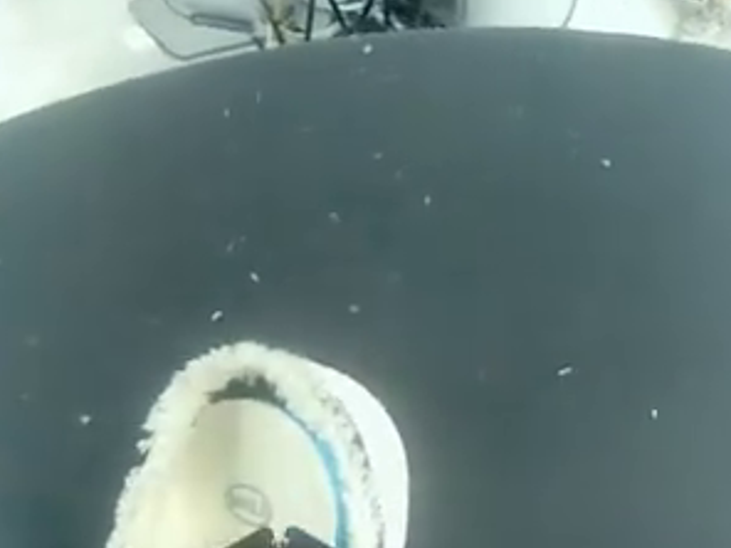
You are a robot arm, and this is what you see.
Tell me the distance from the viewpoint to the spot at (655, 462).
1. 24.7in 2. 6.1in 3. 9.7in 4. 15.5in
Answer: 2
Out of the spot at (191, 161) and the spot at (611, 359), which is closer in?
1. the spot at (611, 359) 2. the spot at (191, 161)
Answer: 1
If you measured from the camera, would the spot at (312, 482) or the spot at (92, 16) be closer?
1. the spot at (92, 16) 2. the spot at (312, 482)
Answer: 2
